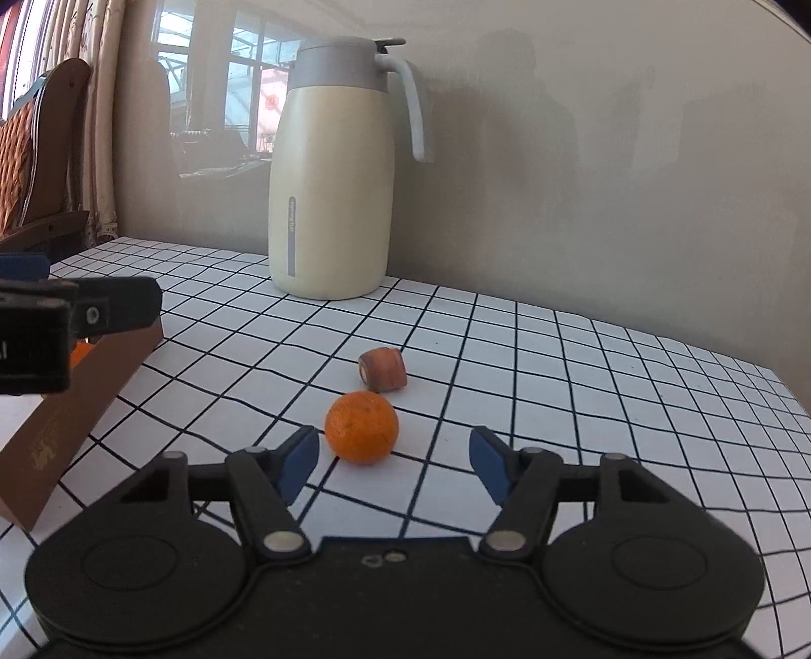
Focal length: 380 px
The answer for where the orange fruit at pixel (361, 426) is vertically in the image relative to the tall cream thermos jug is down.
Pushing the tall cream thermos jug to the orange fruit at pixel (361, 426) moves it, in depth from the camera, closer
